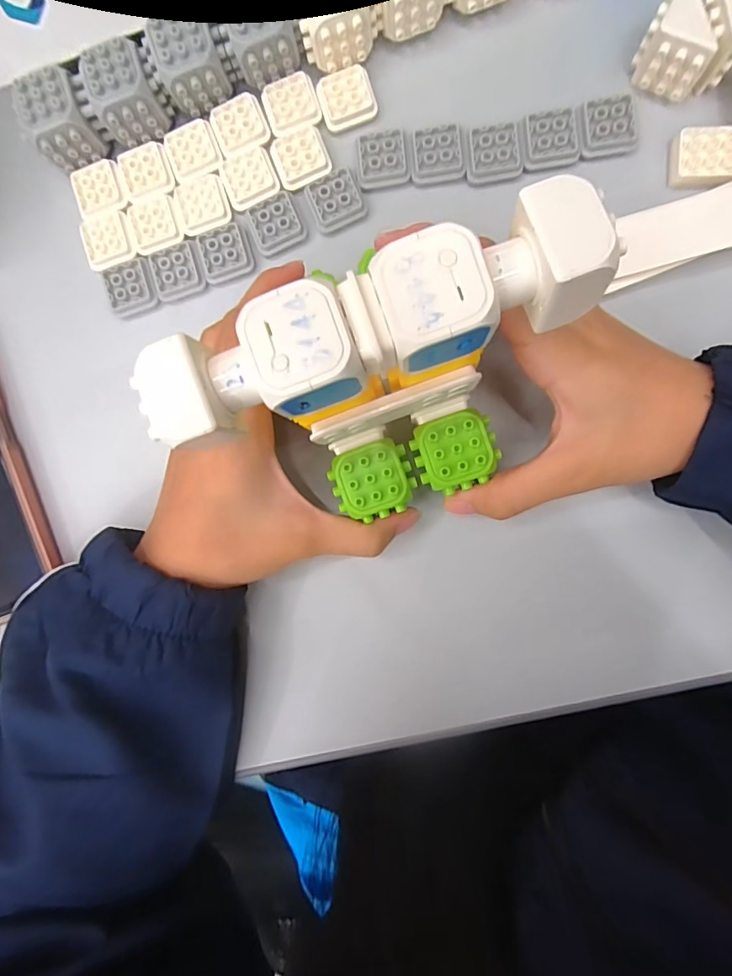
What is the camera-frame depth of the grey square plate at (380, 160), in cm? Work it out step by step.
Opposite edges: (383, 131), (383, 189)
Actual size across the view ≈ 3.0 cm
Size in pixels = 189 - 131 = 58 px
Focal length ≈ 470 px
Depth = focal length · actual size / size in pixels = 470 · 3.0 / 58 = 24.3 cm
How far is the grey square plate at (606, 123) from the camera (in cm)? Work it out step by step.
Opposite edges: (611, 96), (611, 157)
Actual size across the view ≈ 3.0 cm
Size in pixels = 157 - 96 = 61 px
Depth = focal length · actual size / size in pixels = 470 · 3.0 / 61 = 23.1 cm
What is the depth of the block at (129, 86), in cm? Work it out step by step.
Opposite edges: (98, 44), (145, 143)
Actual size across the view ≈ 5.5 cm
Size in pixels = √((145 - 98)² + (143 - 44)²) = 110 px
Depth = focal length · actual size / size in pixels = 470 · 5.5 / 110 = 23.5 cm
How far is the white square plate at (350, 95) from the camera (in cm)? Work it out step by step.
Opposite edges: (337, 72), (355, 127)
Actual size across the view ≈ 3.0 cm
Size in pixels = √((355 - 337)² + (127 - 72)²) = 58 px
Depth = focal length · actual size / size in pixels = 470 · 3.0 / 58 = 24.3 cm
